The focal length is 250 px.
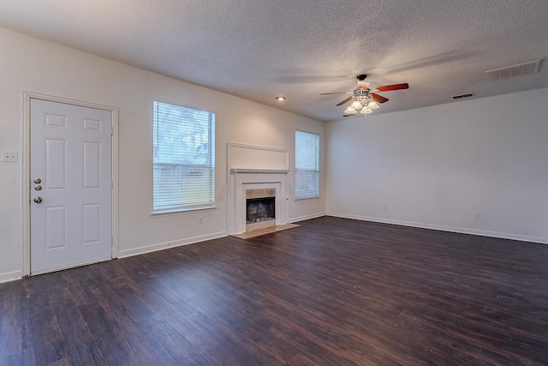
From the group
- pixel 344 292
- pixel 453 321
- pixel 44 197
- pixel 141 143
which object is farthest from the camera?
pixel 141 143

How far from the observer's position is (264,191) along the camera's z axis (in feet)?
18.6

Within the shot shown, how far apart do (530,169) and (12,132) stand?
26.3ft

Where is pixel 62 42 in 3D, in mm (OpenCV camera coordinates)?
(-2614, -1739, 3092)

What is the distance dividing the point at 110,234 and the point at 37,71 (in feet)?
7.24

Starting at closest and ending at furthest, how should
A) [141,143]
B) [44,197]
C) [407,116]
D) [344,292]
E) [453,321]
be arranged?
[453,321] → [344,292] → [44,197] → [141,143] → [407,116]

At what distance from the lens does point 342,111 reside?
6.12 m

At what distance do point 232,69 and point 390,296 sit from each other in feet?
11.8

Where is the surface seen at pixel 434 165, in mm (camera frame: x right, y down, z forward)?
(3675, -392, 5715)

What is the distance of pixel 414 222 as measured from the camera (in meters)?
5.99

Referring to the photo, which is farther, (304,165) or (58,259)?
(304,165)

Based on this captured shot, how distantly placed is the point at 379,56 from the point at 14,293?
16.3ft

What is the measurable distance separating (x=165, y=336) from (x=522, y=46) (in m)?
4.89

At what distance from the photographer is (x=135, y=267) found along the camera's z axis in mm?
3260

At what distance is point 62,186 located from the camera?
126 inches

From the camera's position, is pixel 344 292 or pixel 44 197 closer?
pixel 344 292

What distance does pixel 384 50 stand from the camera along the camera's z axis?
3139 millimetres

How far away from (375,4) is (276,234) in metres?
4.01

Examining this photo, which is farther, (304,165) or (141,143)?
(304,165)

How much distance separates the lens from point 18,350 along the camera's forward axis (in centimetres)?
173

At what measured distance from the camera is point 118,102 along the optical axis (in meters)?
3.62

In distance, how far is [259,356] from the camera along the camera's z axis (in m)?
1.68

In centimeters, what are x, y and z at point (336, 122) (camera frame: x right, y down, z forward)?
(182, -178, 730)
